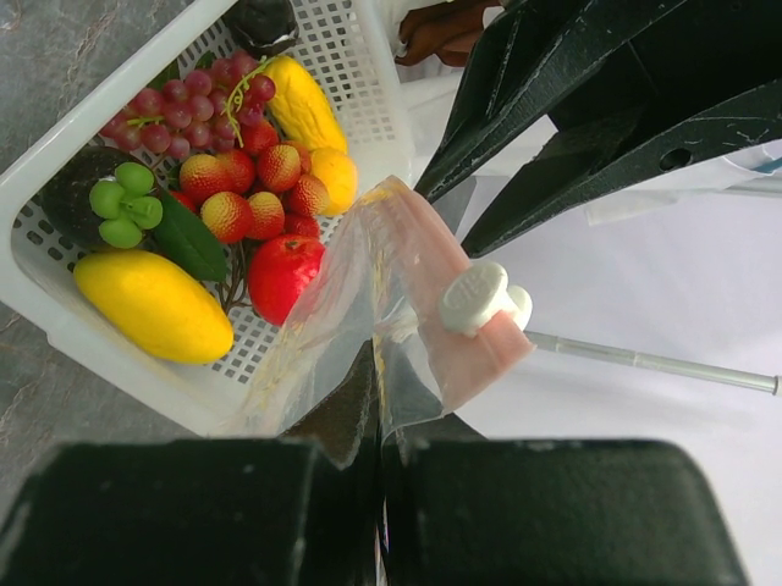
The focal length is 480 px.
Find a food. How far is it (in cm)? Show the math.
Location: (155, 304)
Opposite edges: (98, 254), (218, 357)
Apparent size = √((218 − 98)² + (357 − 254)²) = 158 px
True size ≈ 11.2 cm
Distance = focal length × true size / apparent size = 480 × 11.2 / 158 = 34.0 cm
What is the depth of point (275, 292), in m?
0.381
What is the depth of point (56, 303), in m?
0.225
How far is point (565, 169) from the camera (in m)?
0.179
